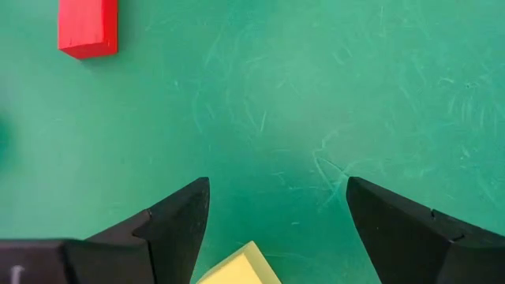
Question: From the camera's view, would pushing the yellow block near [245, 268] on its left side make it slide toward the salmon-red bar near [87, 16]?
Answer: no

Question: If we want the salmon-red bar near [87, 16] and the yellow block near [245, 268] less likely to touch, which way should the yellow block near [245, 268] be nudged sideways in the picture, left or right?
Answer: right

